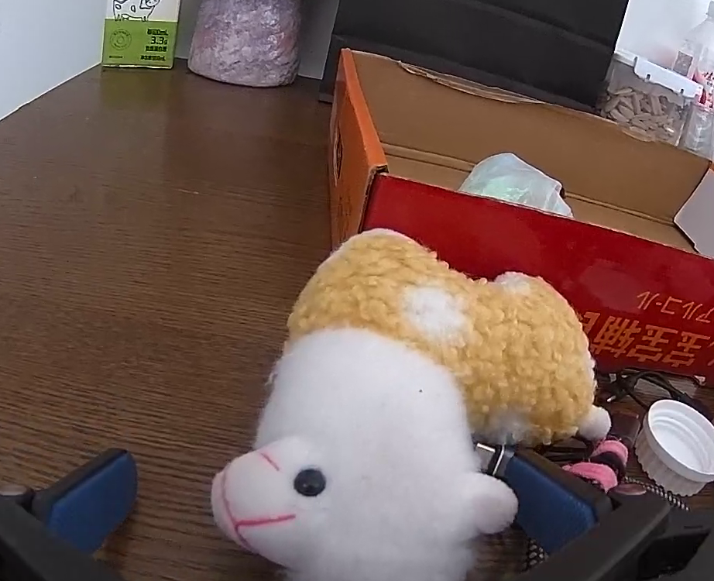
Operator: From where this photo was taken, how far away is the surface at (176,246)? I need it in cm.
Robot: Approx. 25.8cm.
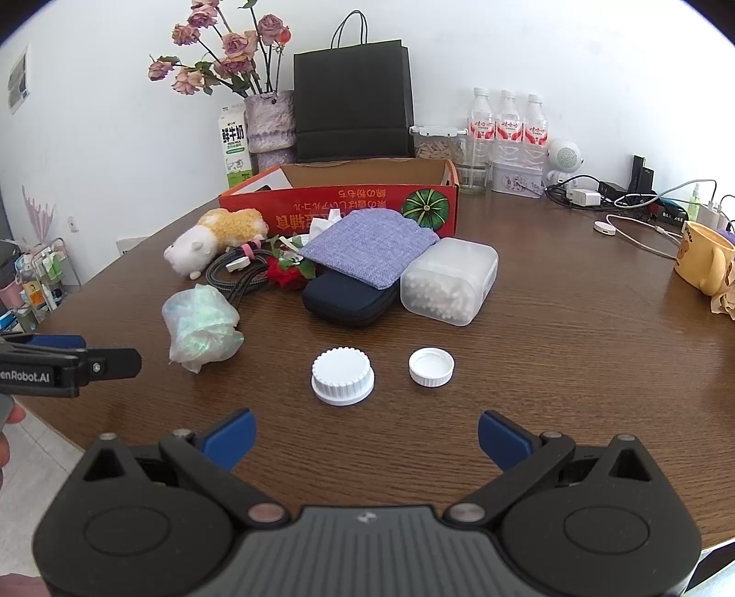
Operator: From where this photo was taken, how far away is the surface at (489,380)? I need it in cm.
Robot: Approx. 22.3cm.
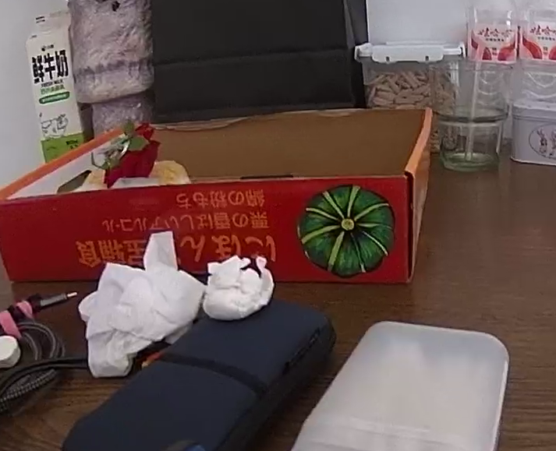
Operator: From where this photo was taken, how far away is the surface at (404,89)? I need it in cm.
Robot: Approx. 62.6cm.
